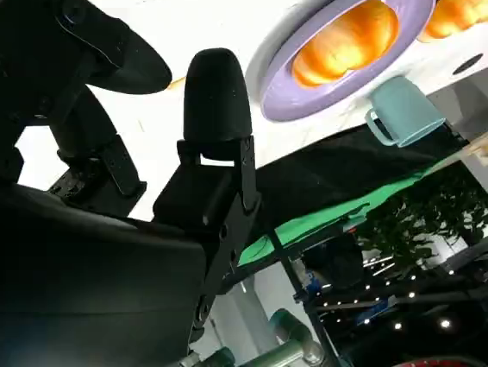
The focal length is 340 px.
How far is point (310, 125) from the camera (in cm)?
55.5
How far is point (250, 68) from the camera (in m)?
0.33
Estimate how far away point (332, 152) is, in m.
1.04
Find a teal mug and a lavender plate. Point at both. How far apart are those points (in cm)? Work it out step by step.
Teal mug: at (401, 111), depth ≈ 51.3 cm
Lavender plate: at (299, 99), depth ≈ 41.2 cm
Offset in the image plane ≈ 18.2 cm
Depth offset = 51.3 - 41.2 = 10.1 cm
Straight-line distance = √(offset in the image plane² + depth offset²) = √(18.2² + 10.1²) = 20.8 cm
